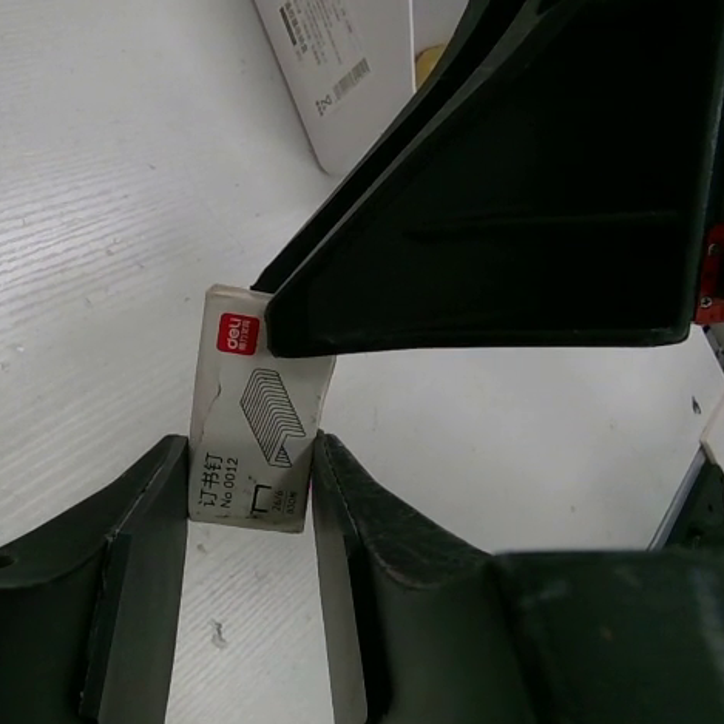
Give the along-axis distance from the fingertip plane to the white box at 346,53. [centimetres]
Roughly 22.9 centimetres
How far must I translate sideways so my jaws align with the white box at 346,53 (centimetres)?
4.3 centimetres to the right
